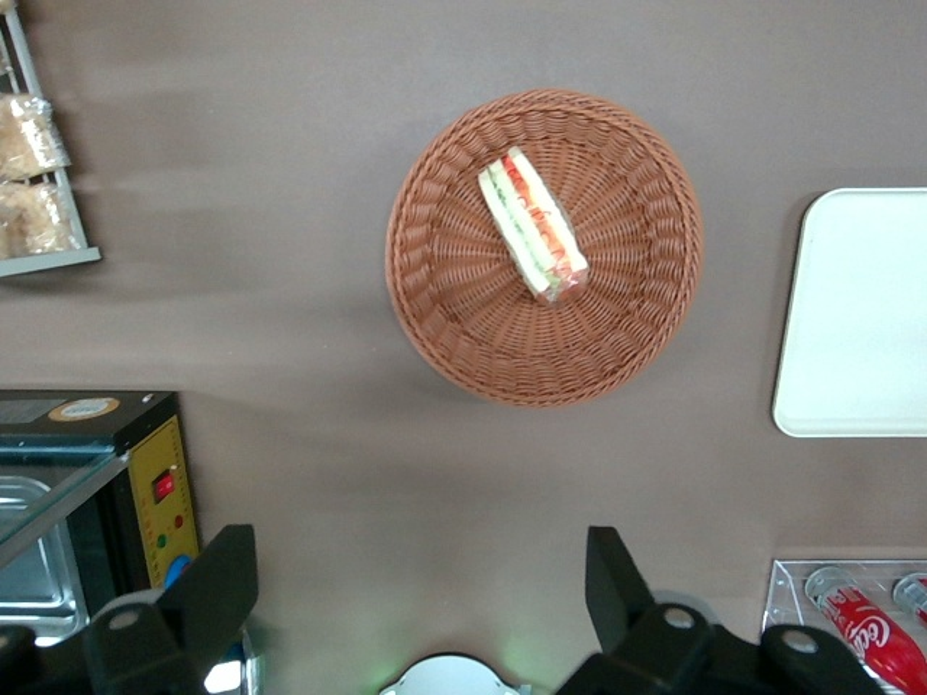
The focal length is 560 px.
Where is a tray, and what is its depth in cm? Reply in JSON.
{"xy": [855, 310], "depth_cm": 58.5}
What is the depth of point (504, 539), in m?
0.67
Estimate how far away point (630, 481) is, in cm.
64.9
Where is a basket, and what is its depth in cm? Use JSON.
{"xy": [436, 290], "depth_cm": 57.6}
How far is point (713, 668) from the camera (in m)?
0.10
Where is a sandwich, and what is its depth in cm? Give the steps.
Location: (532, 223)
Endpoints: (504, 238), (561, 211)
Span in pixels = √((561 − 504)² + (238 − 211)²) = 63 px
Physical span ≈ 5.3 cm
Distance = focal length × physical span ÷ span in pixels = 560 × 5.3 ÷ 63 = 47.1 cm
